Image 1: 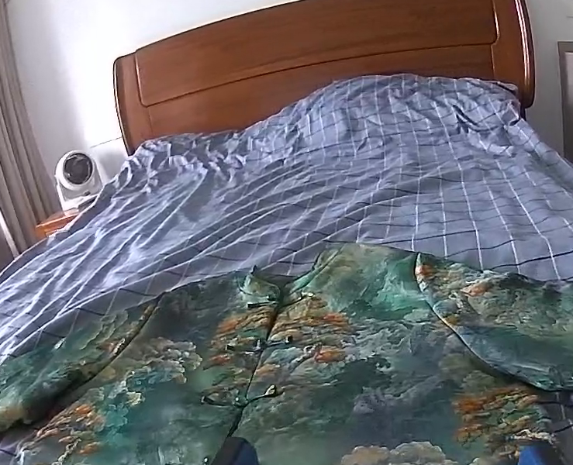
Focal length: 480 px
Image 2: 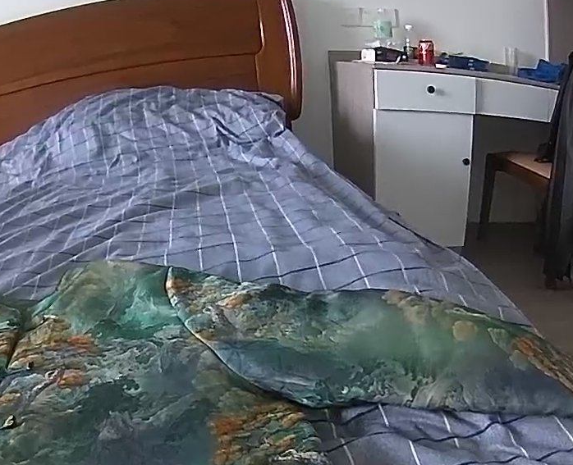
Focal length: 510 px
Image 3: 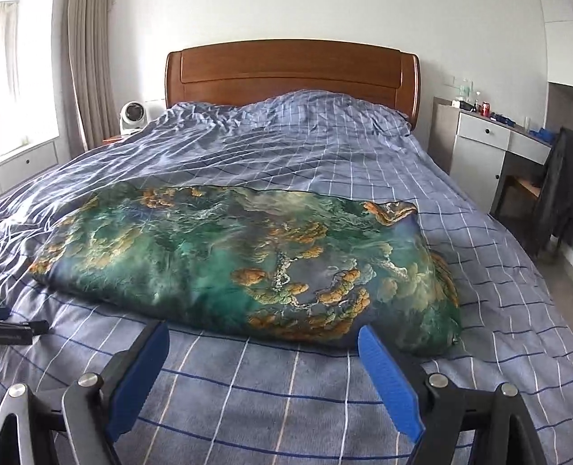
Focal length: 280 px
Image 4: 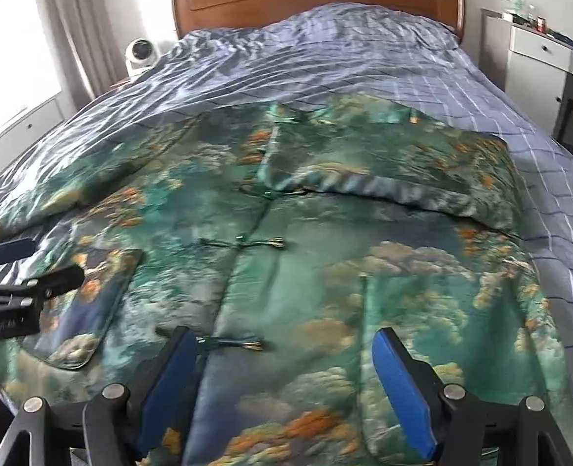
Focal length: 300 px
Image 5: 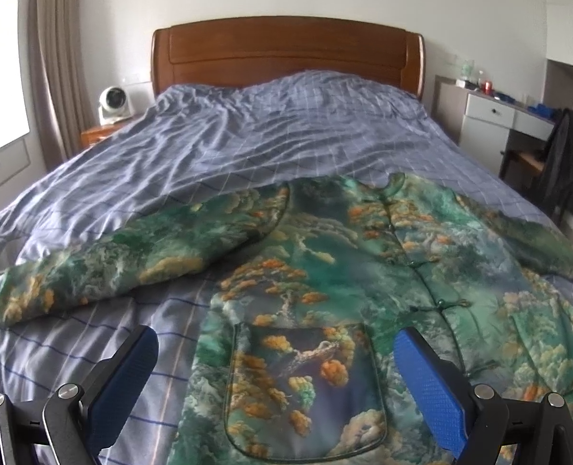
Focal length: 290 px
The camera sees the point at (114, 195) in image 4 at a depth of 37.7 cm.
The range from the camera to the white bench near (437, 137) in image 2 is 179.8 cm.
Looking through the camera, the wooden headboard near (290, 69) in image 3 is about 162.5 cm away.
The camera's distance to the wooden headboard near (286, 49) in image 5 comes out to 159.9 cm.
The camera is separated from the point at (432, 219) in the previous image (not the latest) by 27.1 cm.
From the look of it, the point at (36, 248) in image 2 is 80.3 cm from the camera.
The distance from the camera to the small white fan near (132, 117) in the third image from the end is 185.8 cm.
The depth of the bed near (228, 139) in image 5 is 92.4 cm.
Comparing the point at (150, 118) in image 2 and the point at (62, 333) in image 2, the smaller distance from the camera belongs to the point at (62, 333) in image 2.
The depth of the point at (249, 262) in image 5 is 38.3 cm.
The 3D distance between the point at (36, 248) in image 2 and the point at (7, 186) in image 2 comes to 69.7 cm.
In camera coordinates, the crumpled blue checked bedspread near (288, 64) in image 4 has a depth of 93.8 cm.
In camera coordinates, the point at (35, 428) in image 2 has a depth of 34.0 cm.
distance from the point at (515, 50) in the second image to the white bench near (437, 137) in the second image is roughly 93.8 cm
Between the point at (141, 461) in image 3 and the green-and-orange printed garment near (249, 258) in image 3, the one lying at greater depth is the green-and-orange printed garment near (249, 258) in image 3.
